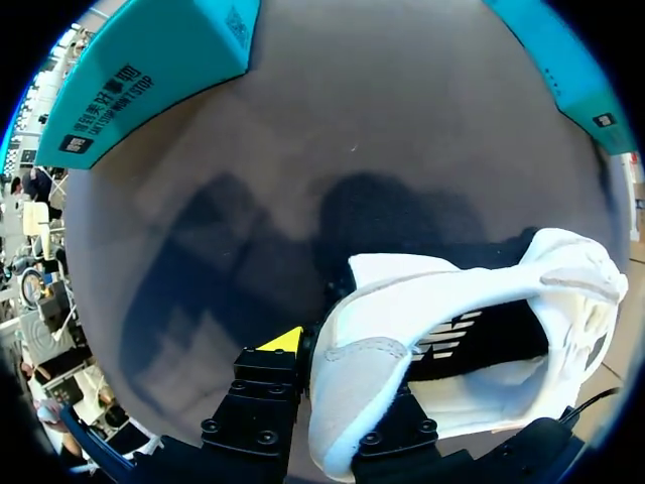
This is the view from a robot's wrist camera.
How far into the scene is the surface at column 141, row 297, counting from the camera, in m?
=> 0.183
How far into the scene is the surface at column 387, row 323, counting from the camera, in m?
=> 0.071
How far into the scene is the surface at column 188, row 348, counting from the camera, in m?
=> 0.179
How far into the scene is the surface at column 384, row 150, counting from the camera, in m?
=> 0.138
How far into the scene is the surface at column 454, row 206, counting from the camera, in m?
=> 0.136
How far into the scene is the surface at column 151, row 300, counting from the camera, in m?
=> 0.180
